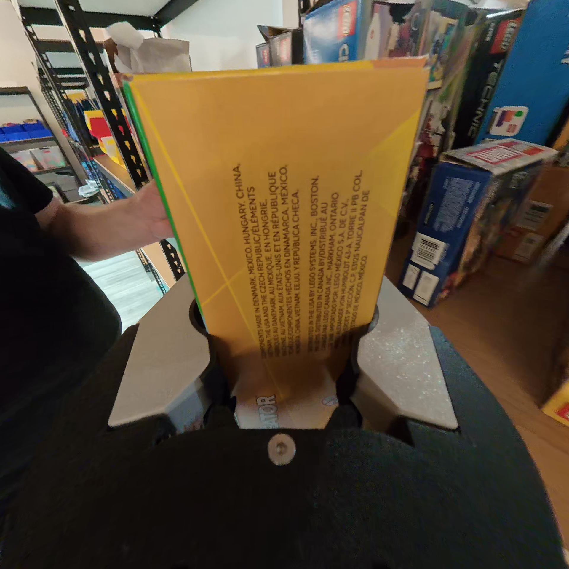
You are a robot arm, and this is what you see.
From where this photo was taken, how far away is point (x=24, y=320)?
Somewhere near 259 mm.
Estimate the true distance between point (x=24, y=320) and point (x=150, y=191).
Close to 200 mm.
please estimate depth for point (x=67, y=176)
Maybe 4483 mm.
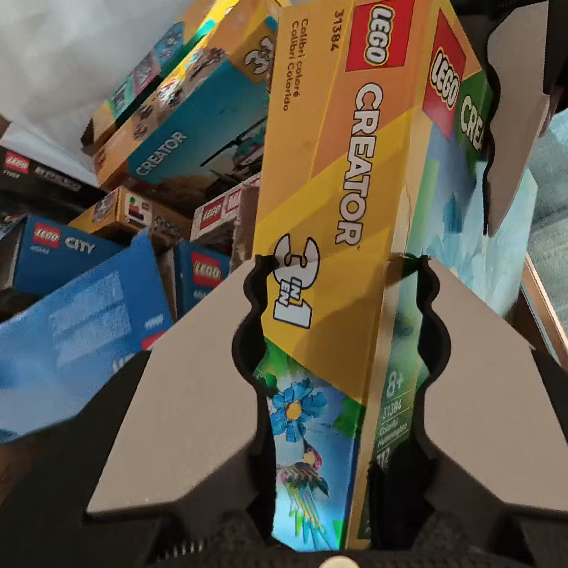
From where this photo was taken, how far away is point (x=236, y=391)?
Somewhere near 83 mm.
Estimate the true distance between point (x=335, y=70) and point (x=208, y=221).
Close to 290 mm.
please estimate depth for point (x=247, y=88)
Maybe 406 mm.
